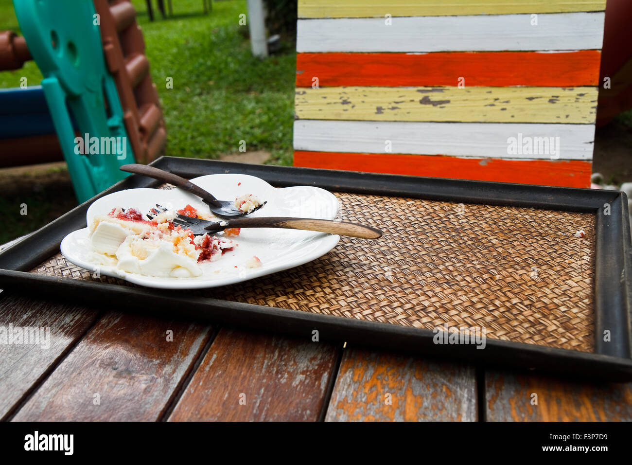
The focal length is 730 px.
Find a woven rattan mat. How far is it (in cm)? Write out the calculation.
Location: (441, 273)
Endpoints: (35, 269), (593, 273)
Span in pixels = sqrt((593 - 35)^2 + (273 - 269)^2) = 558 px
Actual span: about 42.7 cm
Depth = focal length * actual span / span in pixels = 730 * 42.7 / 558 = 55.9 cm
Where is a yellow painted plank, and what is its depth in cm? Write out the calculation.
Location: (448, 104)
Endpoints: (294, 102), (595, 107)
Span in pixels = sqrt((595 - 294)^2 + (107 - 102)^2) = 301 px
Actual span: about 36.3 cm
Depth = focal length * actual span / span in pixels = 730 * 36.3 / 301 = 88.0 cm
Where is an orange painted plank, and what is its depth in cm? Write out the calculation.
Location: (450, 67)
Endpoints: (296, 70), (597, 67)
Span in pixels = sqrt((597 - 296)^2 + (70 - 67)^2) = 301 px
Actual span: about 36.3 cm
Depth = focal length * actual span / span in pixels = 730 * 36.3 / 301 = 88.0 cm
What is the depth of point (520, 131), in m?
0.86
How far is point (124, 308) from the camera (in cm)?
54.4
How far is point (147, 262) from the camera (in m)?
0.53
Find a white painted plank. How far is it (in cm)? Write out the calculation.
Location: (453, 32)
Endpoints: (296, 35), (602, 29)
Span in pixels = sqrt((602 - 296)^2 + (35 - 29)^2) = 306 px
Actual span: about 36.7 cm
Depth = focal length * actual span / span in pixels = 730 * 36.7 / 306 = 87.6 cm
